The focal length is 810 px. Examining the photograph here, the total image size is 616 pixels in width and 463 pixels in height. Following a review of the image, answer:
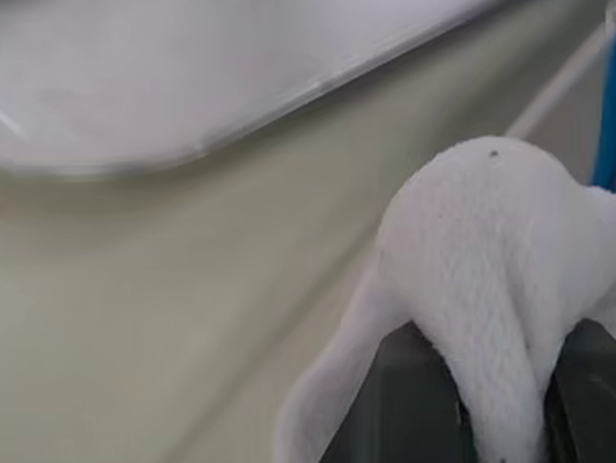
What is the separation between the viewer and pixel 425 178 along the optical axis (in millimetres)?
85

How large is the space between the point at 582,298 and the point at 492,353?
0.048ft

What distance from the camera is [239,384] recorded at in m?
0.166

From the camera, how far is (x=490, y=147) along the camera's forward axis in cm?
8.7

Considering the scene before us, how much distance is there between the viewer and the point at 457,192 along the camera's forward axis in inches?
3.21

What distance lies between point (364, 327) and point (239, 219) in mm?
121

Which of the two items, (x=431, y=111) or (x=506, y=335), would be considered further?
(x=431, y=111)

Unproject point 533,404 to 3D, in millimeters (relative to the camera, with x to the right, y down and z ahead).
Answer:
(20, 15, 69)

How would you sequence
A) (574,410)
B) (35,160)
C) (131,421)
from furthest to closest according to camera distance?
(35,160) → (131,421) → (574,410)

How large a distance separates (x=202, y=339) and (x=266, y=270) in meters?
0.023

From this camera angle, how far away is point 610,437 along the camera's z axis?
0.208 ft

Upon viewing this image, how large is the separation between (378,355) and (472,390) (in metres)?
0.010

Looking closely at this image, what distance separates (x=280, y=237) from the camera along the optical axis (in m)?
0.198

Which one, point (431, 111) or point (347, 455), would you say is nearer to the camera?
point (347, 455)

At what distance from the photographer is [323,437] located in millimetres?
89

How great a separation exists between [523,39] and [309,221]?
0.109 metres

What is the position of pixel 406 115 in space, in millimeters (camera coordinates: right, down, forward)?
(29, -33, 232)

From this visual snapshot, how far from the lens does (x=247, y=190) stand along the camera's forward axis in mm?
212

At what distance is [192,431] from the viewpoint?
159 mm

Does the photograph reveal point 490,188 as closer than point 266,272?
Yes

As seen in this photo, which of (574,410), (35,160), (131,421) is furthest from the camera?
(35,160)

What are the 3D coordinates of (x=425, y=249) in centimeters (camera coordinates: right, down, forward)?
(1.2, 0.2, 7.9)
